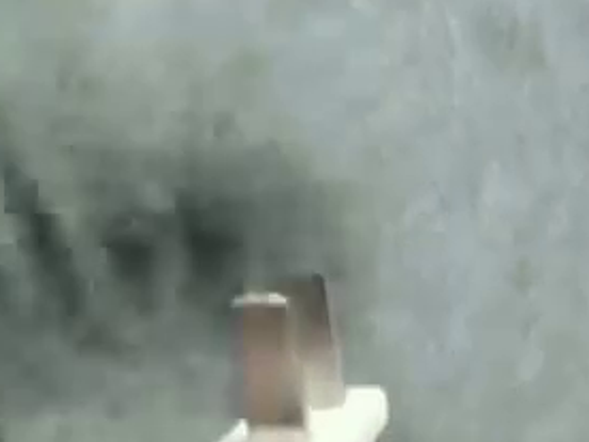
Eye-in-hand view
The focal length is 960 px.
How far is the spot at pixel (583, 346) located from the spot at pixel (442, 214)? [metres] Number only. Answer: 0.064
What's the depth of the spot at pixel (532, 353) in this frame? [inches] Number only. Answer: 11.1
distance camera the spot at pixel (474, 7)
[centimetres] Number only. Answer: 28.0
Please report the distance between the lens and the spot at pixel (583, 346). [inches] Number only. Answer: 11.3
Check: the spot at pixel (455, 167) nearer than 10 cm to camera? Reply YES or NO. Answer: NO
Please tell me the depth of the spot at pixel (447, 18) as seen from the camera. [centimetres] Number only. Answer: 27.7
